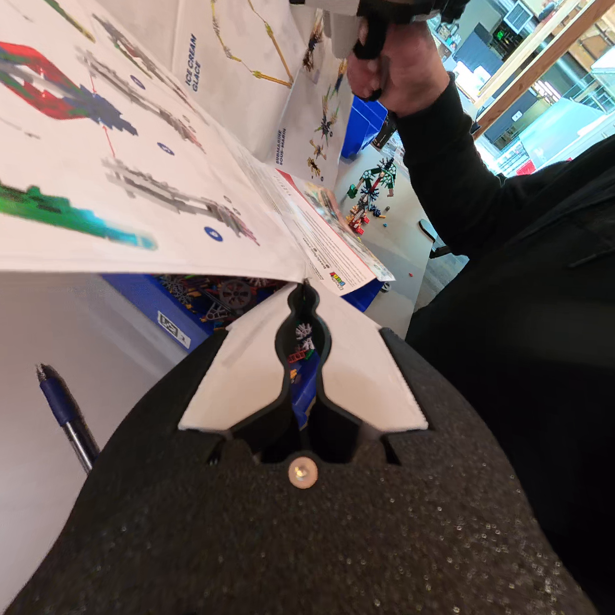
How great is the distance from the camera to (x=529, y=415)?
24.3 centimetres

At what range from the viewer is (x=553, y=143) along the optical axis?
4184mm

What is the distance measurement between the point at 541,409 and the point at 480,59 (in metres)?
6.60

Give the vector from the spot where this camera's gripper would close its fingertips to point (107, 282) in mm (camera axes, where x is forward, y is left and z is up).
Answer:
(115, 207, 11)

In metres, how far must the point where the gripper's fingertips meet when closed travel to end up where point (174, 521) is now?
0.12

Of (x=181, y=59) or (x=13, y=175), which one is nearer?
(x=13, y=175)

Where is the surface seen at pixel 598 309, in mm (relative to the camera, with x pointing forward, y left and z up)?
(228, -257, -2)

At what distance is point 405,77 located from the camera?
30.8 centimetres

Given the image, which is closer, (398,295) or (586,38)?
(398,295)

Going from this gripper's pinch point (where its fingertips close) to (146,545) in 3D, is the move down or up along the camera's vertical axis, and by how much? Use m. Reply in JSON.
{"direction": "down", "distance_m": 0.054}

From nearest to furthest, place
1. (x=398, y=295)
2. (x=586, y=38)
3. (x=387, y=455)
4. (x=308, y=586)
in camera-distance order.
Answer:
(x=308, y=586) < (x=387, y=455) < (x=398, y=295) < (x=586, y=38)

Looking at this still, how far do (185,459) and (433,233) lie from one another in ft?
2.73

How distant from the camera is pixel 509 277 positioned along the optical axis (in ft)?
1.02

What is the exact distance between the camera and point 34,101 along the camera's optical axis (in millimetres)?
69

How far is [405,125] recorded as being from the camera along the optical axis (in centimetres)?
37.1

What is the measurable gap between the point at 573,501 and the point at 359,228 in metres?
0.48

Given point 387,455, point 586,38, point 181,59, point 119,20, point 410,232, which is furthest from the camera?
point 586,38

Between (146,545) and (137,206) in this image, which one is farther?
(137,206)

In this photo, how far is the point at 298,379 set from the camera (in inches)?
11.90

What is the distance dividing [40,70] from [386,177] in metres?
0.48

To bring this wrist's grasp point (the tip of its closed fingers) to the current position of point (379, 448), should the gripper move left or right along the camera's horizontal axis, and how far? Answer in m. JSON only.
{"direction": "right", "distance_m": 0.016}

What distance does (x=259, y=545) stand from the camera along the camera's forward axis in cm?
4.2

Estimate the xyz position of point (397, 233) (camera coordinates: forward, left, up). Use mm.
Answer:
(649, -228, 187)

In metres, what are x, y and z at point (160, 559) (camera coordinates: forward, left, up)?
(0.041, 0.023, -0.040)

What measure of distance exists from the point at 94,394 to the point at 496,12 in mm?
6991

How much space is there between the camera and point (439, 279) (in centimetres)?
259.2

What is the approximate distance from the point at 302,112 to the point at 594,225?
13.53 inches
